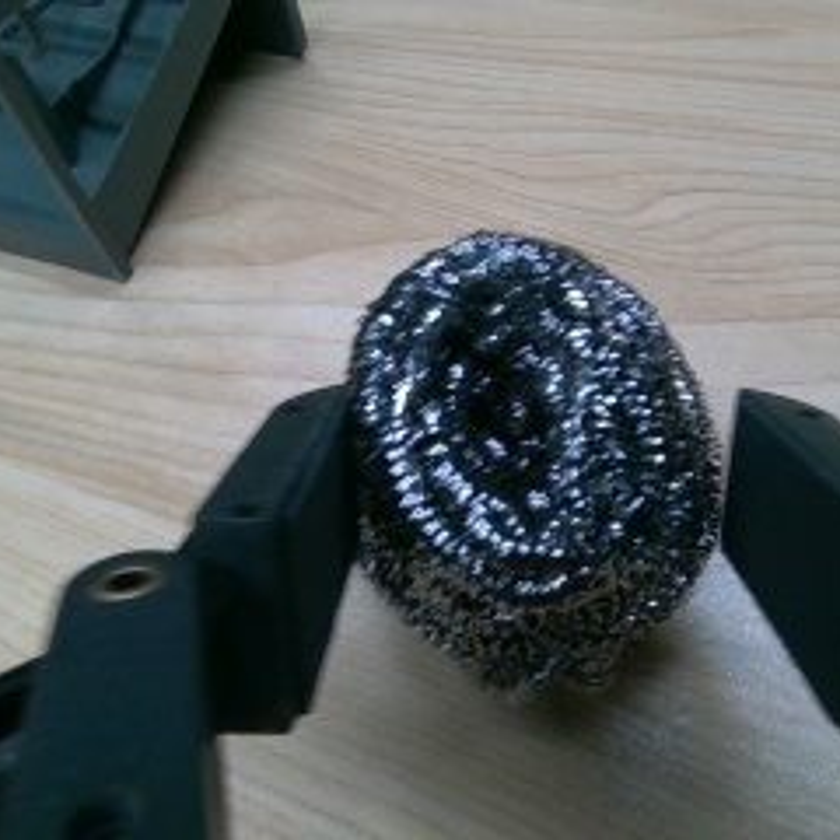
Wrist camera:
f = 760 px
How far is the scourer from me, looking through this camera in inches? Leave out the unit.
3.5

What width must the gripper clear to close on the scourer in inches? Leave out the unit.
2.0

